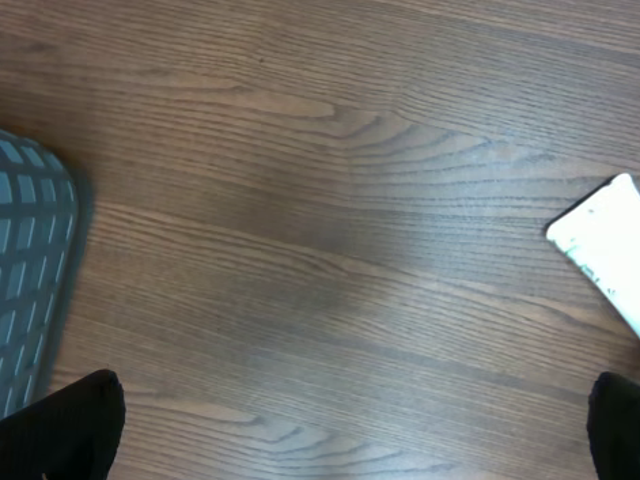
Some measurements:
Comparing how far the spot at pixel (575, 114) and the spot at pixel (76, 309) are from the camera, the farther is the spot at pixel (76, 309).
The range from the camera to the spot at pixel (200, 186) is 39.7 centimeters.
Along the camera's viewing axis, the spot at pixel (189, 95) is 39.1 centimeters out.
